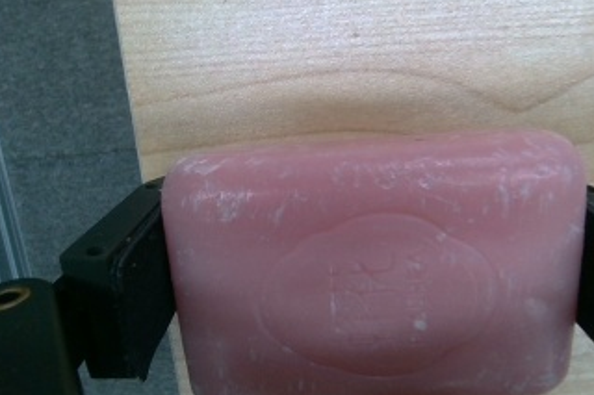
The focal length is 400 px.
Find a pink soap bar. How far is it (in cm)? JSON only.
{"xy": [374, 254], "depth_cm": 6.9}
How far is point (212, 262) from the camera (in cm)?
7.0
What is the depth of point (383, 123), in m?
0.095
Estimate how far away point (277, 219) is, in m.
0.068
